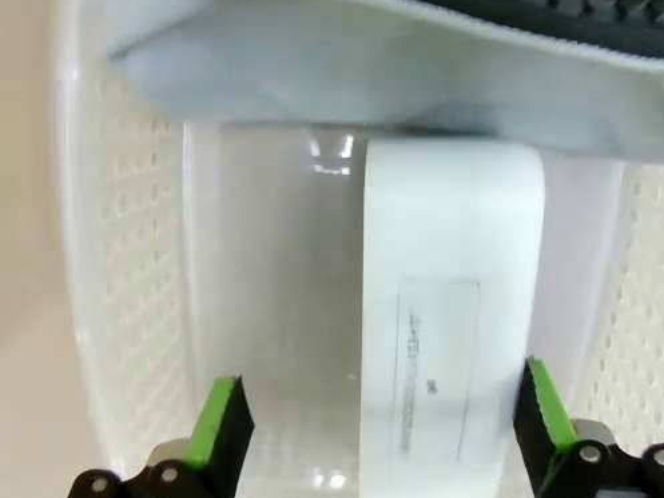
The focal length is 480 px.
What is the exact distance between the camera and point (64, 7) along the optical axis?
0.175 metres

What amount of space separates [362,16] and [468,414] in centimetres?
10.7

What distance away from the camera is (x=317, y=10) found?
0.318 ft

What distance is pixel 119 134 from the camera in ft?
0.459

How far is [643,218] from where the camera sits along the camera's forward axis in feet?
0.596

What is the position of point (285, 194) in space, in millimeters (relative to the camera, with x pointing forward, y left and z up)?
(198, 19, 22)

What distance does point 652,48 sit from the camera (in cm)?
8.1

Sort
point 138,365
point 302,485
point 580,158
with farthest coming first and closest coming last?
point 302,485, point 580,158, point 138,365

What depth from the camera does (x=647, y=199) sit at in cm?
17.9

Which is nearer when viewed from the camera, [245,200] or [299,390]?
[245,200]

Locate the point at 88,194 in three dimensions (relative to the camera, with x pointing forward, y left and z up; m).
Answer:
(0.129, 0.071, 0.016)

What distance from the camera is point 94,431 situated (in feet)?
0.764

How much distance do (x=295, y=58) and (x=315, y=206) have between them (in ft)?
0.283

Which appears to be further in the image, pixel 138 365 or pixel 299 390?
pixel 299 390

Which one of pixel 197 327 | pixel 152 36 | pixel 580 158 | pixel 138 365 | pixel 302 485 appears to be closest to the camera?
pixel 152 36

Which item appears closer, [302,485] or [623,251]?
[623,251]

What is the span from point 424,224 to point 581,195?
11.8 centimetres

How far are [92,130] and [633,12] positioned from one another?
142 millimetres

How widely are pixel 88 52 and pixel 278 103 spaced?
6.0 centimetres

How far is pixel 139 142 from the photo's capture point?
155 millimetres

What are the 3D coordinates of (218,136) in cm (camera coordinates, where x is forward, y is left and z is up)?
(19.2, 4.7, 4.6)

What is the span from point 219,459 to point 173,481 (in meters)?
0.017

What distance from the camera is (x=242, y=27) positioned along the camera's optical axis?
10.5 centimetres
